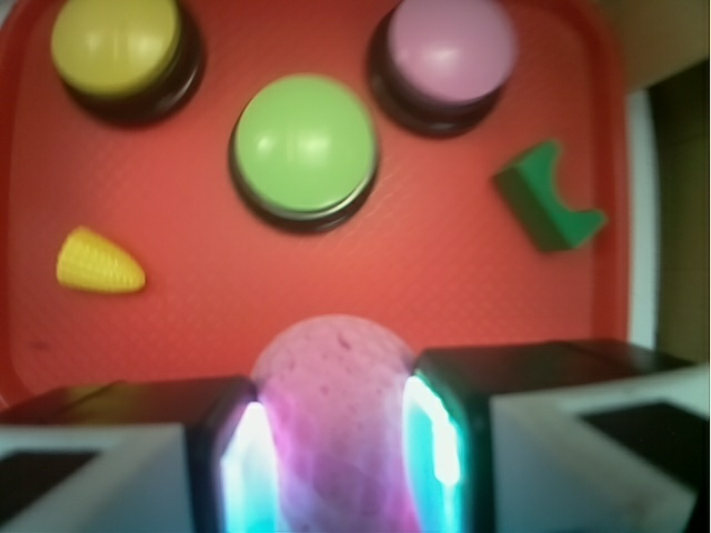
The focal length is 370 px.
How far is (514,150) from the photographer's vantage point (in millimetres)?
247

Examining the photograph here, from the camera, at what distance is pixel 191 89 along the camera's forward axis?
221 millimetres

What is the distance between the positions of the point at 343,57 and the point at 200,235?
0.150 m

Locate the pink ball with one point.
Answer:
(337, 416)

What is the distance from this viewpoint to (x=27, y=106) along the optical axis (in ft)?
0.707

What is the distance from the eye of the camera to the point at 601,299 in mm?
251

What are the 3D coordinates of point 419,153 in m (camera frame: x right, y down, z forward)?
(0.054, -0.078, 0.239)

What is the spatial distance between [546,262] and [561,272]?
0.014m

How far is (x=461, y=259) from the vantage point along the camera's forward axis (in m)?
0.244

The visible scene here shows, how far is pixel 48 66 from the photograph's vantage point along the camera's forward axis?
217 millimetres

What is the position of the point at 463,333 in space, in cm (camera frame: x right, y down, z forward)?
(8.5, 4.2, 24.5)

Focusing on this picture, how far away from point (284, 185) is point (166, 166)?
0.267 feet

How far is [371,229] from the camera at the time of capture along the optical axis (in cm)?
23.7

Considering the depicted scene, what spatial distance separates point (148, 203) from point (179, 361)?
0.100m

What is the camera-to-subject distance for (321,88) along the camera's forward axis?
0.205m
